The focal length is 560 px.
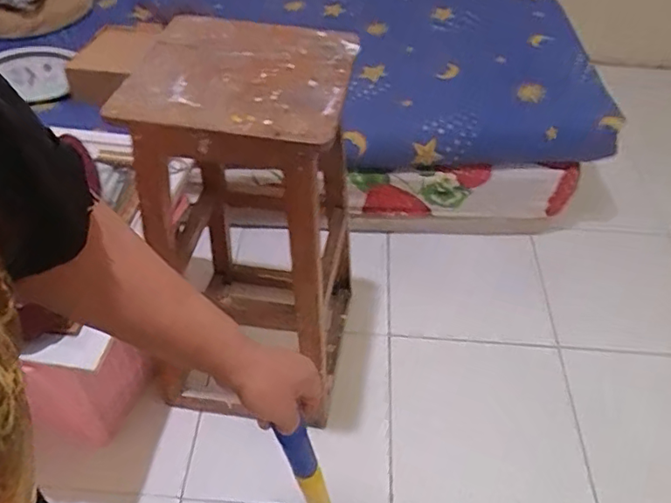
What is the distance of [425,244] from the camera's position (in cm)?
146.7

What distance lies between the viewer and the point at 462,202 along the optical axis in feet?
4.47

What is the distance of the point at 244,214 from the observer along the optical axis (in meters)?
1.36

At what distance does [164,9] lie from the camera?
58.12 inches

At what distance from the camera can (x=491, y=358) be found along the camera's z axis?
50.34 inches

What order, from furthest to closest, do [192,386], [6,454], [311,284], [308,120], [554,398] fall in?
[554,398] → [192,386] → [311,284] → [308,120] → [6,454]

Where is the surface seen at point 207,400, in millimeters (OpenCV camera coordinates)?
(-259, 301, 1125)

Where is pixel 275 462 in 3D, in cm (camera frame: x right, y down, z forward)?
(-11.6, 40.8, 108.2)

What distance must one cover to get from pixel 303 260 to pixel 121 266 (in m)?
0.40

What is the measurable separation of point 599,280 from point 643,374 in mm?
311

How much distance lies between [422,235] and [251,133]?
2.835ft

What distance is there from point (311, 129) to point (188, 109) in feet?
0.51

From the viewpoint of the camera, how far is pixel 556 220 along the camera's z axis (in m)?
1.43

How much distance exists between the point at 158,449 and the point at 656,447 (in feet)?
3.40

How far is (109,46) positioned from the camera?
143.4cm

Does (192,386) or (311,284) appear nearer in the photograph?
(311,284)

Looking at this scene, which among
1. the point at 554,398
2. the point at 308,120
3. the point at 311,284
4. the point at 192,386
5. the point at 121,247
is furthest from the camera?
the point at 554,398

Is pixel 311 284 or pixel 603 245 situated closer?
pixel 311 284

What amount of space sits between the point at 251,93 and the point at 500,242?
36.29 inches

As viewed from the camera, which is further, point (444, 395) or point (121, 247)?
point (444, 395)

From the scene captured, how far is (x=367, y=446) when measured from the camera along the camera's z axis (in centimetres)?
134.8

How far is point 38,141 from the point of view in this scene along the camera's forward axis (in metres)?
0.33

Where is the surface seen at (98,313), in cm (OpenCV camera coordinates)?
(-18.1, 4.8, 42.3)
